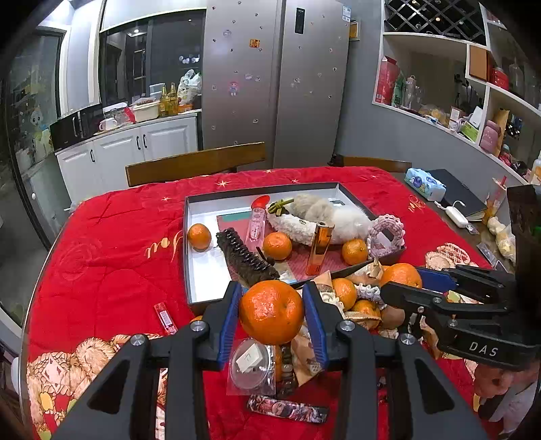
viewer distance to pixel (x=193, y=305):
19.0 cm
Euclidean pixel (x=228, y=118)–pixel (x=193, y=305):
111.8 cm
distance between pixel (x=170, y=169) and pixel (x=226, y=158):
19.8 cm
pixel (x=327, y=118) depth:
119.2 cm
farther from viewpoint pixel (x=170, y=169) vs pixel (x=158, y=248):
Pixel (x=170, y=169)
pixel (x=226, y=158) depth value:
68.2 cm
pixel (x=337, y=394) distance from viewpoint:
15.4 cm
